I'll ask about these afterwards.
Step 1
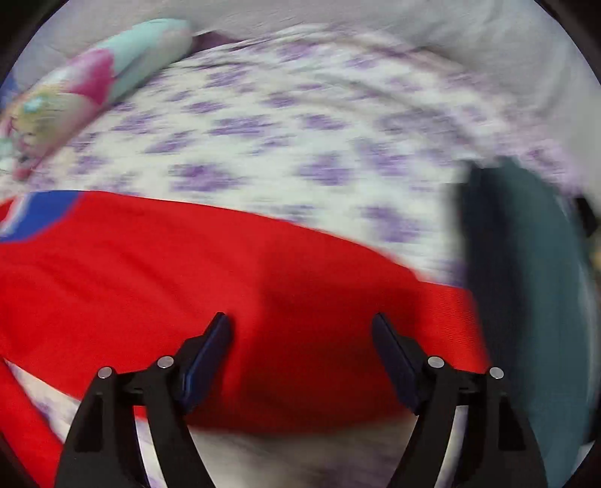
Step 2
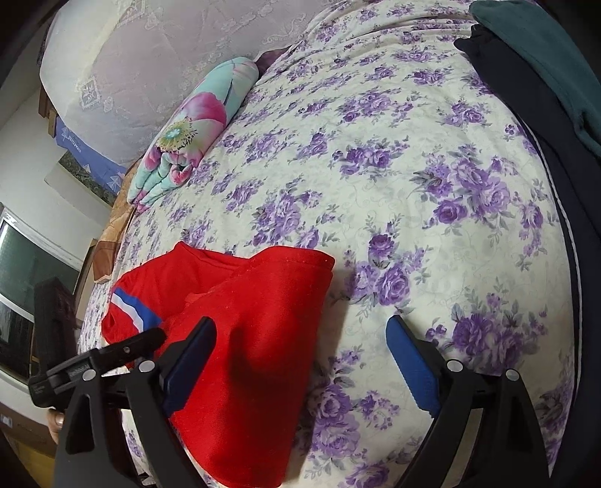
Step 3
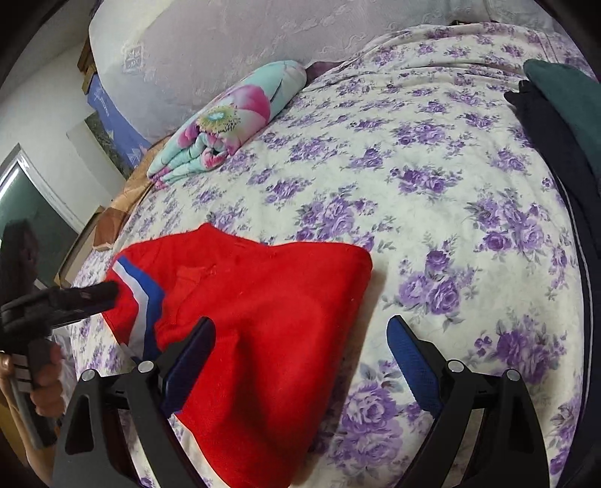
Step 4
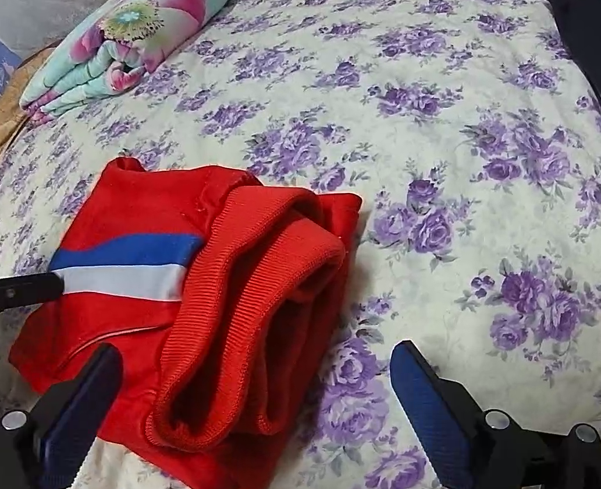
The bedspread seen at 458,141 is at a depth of 19.4 cm.
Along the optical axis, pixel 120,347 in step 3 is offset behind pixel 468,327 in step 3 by 11.4 cm.
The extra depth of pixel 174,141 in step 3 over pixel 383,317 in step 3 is 34.1 cm.
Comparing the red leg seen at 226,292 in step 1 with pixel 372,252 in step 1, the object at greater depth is pixel 372,252 in step 1.
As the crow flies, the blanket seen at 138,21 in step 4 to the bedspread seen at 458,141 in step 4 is 43.9 cm.
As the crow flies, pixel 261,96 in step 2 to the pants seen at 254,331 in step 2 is 57.1 cm.
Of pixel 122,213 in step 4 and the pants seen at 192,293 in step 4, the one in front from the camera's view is the pants seen at 192,293 in step 4.
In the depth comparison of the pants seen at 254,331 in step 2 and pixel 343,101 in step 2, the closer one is the pants seen at 254,331 in step 2.
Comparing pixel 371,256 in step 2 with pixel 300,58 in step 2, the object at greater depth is pixel 300,58 in step 2.
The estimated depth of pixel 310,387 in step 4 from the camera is 14.6 cm.
